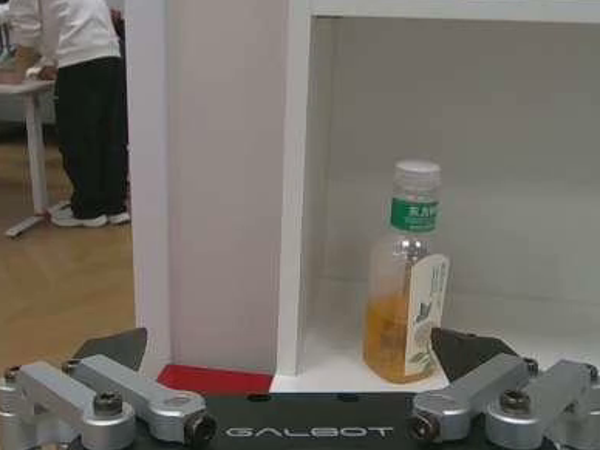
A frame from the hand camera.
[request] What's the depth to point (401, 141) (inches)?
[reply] The depth is 28.9 in.
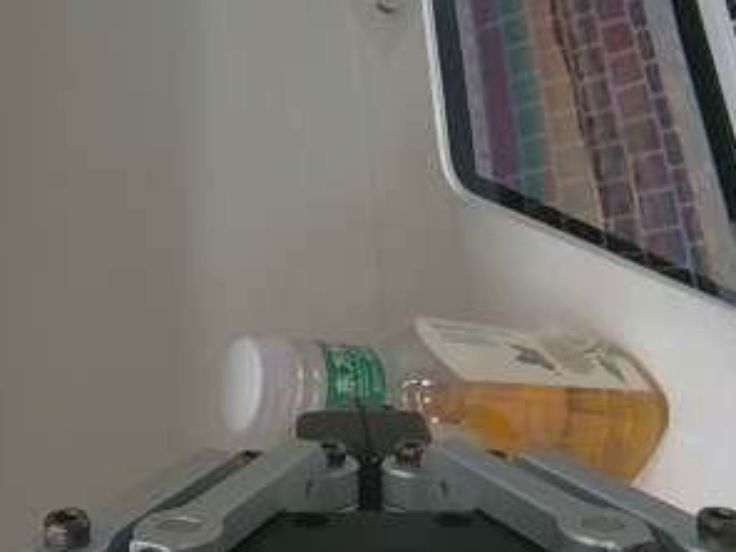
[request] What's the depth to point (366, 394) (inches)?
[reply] The depth is 15.5 in.
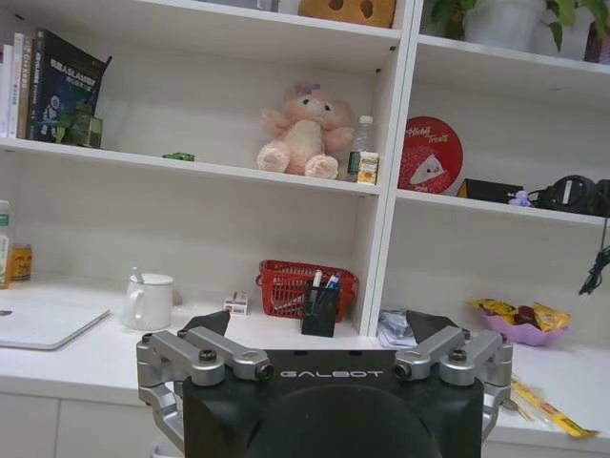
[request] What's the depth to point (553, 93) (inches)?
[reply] The depth is 39.6 in.
